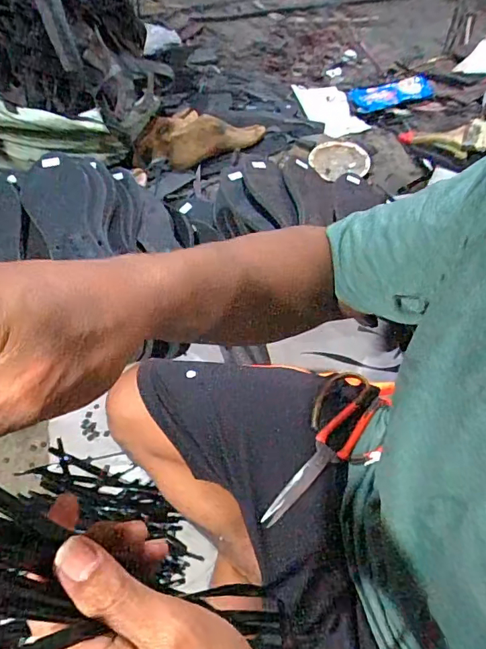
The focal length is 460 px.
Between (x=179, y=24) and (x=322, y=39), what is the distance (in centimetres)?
41.6

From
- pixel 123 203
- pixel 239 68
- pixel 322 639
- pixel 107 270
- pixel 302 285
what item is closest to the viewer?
pixel 107 270

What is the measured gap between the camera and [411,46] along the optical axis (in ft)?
4.169

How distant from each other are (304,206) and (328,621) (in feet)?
1.928

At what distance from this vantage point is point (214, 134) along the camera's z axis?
3.366 feet

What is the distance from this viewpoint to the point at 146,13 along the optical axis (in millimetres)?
1175

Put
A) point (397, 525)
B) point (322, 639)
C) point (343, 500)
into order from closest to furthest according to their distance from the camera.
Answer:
1. point (397, 525)
2. point (322, 639)
3. point (343, 500)

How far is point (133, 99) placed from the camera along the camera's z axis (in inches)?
37.56

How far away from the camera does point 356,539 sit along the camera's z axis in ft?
1.665

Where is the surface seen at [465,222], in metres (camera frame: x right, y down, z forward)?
(0.137, -0.063, 0.283)

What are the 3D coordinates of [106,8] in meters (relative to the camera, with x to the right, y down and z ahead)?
(-0.288, -0.666, 0.971)

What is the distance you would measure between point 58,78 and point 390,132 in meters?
0.725

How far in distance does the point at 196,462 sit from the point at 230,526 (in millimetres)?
98

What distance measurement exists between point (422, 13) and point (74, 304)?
5.097 feet

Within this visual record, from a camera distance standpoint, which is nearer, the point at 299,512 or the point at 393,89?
the point at 299,512

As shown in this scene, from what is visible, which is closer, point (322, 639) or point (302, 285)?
point (302, 285)

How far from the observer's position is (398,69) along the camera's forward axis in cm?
124.2

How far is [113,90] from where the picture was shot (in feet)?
3.040

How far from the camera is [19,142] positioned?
2.824ft

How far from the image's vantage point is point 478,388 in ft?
0.902

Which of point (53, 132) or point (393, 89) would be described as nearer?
point (53, 132)

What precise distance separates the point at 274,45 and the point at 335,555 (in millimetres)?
1296

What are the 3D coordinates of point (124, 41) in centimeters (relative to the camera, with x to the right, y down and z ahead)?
(-25.8, -61.5, 100.3)
